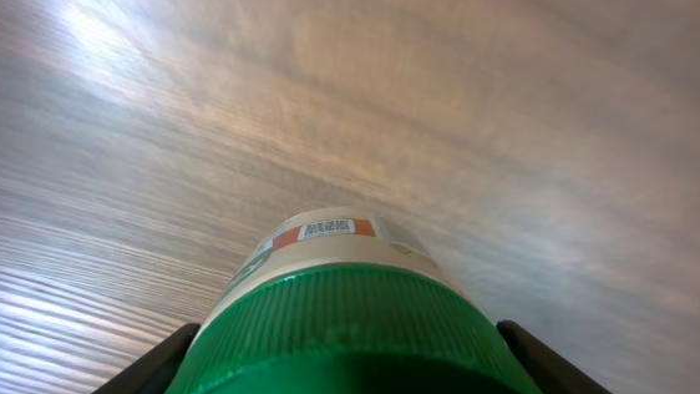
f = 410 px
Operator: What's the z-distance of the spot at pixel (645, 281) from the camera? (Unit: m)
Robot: 0.340 m.
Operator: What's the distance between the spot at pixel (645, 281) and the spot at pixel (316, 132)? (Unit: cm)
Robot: 30.6 cm.
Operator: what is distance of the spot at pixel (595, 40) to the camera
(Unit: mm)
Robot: 301 mm.
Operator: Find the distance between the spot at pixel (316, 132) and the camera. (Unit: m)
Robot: 0.275 m.
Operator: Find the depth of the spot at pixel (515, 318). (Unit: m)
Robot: 0.323 m.
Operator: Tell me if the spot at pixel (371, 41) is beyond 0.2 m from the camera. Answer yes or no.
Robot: Yes.
